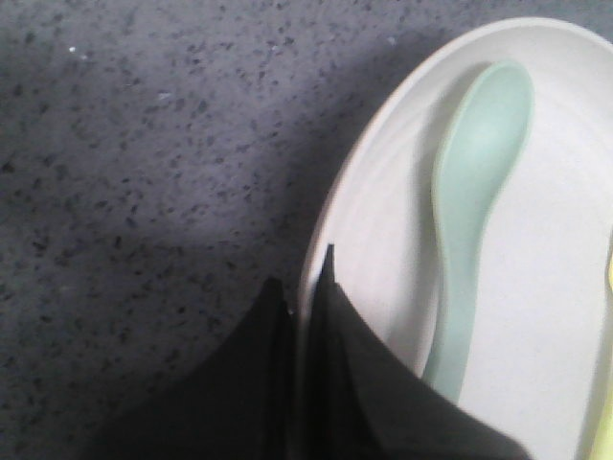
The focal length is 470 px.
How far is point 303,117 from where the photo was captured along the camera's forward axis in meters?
0.163

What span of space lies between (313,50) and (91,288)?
0.106 m

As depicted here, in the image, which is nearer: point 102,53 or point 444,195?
point 102,53

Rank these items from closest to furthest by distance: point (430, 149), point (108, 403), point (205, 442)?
1. point (205, 442)
2. point (108, 403)
3. point (430, 149)

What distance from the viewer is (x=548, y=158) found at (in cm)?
19.5

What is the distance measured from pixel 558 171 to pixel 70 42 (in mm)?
185

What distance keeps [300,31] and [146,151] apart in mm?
69

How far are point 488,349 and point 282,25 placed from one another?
0.139 meters

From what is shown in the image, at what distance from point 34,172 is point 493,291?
0.519 ft

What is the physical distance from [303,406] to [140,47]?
11.0 cm

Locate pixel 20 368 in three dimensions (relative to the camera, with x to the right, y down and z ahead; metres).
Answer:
(-0.072, 0.040, 0.118)

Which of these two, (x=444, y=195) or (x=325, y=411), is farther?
(x=444, y=195)

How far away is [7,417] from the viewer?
0.115 metres

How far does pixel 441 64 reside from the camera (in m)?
0.147

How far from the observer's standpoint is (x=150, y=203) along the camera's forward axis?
0.137m

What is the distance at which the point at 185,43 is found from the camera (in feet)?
0.484

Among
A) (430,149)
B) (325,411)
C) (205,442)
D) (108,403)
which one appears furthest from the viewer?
(430,149)

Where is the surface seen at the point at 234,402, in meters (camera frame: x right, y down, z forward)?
(-0.010, 0.027, 0.067)

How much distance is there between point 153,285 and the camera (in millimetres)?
135

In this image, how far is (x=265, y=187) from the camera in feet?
0.508

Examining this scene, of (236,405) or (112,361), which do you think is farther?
(112,361)

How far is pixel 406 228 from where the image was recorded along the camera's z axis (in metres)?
0.161

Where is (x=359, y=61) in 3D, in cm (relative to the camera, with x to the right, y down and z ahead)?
(1.9, -5.5, 17.5)
